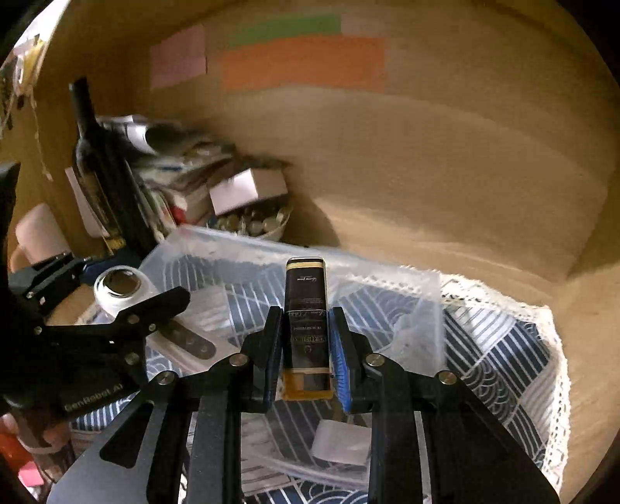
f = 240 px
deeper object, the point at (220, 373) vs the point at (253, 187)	point at (253, 187)
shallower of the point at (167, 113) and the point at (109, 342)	point at (109, 342)
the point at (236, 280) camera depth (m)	0.271
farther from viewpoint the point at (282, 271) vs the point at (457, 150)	point at (282, 271)
